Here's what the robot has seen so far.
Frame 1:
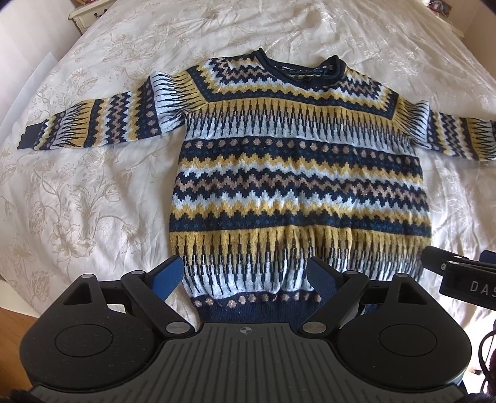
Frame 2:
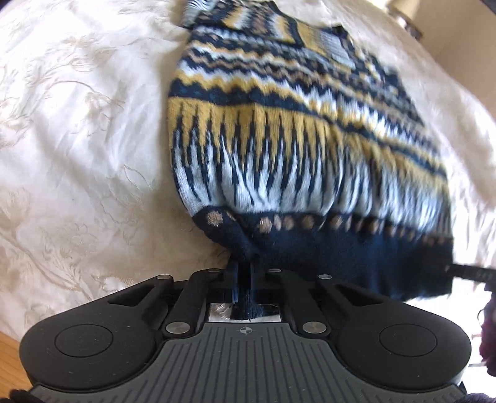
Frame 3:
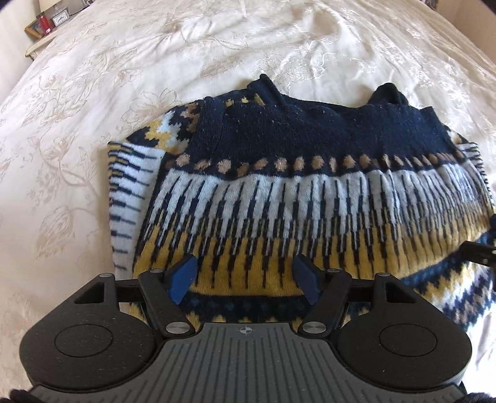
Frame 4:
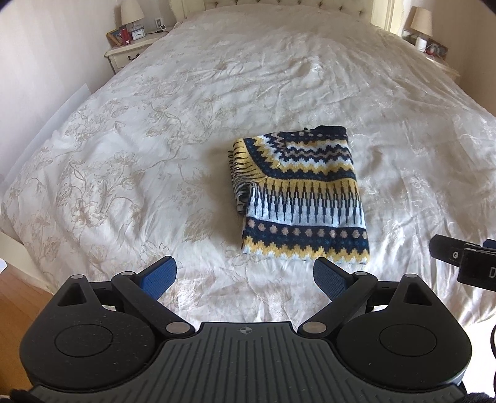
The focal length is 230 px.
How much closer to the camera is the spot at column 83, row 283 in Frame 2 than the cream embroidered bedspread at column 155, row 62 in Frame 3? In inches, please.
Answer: 5.5 in
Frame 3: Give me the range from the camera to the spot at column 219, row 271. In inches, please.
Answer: 6.0 in
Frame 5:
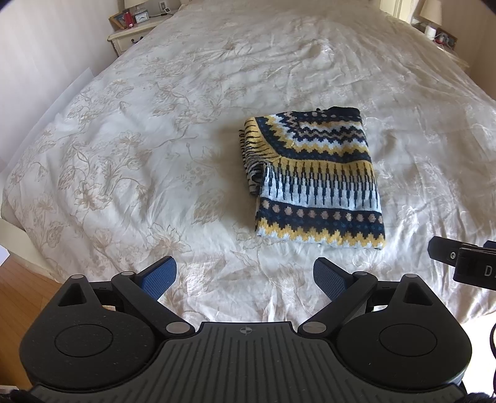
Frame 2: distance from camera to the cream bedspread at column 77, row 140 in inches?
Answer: 5.0 in
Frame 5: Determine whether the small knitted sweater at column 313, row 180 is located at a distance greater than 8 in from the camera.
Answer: yes
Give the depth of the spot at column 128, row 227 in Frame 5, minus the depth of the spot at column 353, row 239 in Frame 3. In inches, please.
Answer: 7.4 in
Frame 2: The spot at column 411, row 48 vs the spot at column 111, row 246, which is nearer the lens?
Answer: the spot at column 111, row 246
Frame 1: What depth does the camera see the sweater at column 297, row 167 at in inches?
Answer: 12.1 in
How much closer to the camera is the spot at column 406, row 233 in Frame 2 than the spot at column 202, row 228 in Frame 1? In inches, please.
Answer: 2.6 in
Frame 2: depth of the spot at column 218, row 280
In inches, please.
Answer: 3.8 in
